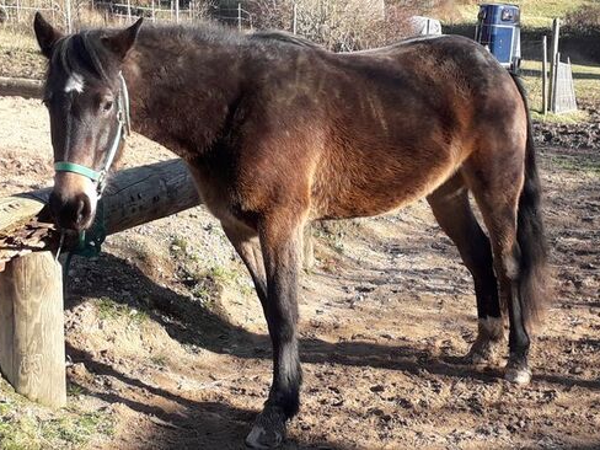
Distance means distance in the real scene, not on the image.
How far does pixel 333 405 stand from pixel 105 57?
227 centimetres

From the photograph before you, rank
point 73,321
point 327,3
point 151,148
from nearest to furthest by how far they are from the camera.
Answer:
point 73,321, point 151,148, point 327,3

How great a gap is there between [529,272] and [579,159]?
854 cm

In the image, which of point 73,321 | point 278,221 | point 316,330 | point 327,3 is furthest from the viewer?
point 327,3

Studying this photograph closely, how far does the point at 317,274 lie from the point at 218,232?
995 millimetres

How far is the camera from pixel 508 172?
4.73 m

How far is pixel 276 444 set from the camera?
3.93m

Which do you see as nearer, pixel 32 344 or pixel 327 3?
pixel 32 344

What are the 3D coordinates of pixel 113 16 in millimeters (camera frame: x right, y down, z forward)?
(-5839, -6533, 24815)

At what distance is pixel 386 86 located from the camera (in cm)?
446

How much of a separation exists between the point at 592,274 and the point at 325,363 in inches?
124

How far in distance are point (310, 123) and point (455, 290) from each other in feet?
10.1

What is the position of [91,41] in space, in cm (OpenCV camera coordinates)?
(-91, -80, 346)

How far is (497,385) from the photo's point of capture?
189 inches

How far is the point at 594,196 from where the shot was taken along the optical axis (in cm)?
1014

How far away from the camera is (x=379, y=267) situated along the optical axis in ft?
24.2

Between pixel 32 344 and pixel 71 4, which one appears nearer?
pixel 32 344

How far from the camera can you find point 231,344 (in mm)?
5322

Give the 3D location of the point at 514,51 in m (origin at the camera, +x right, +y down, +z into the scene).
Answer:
(9.29, -7.53, 34.22)

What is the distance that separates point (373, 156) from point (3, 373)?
2.21 metres

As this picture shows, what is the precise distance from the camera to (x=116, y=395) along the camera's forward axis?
4.21 m

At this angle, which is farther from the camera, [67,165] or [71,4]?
[71,4]

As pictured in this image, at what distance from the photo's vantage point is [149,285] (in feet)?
17.8
